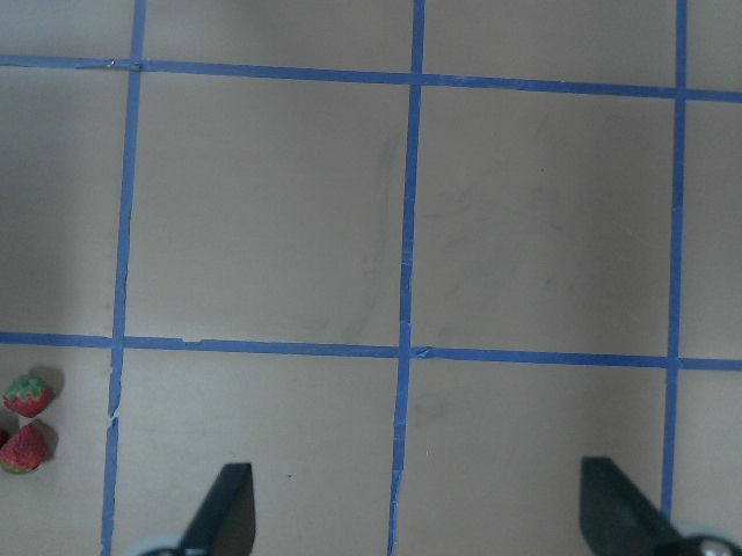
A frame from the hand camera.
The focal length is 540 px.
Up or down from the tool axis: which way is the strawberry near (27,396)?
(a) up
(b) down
b
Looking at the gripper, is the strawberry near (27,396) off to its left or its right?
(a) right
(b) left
b
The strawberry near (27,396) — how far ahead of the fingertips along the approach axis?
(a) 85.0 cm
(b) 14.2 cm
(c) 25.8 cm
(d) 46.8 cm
c
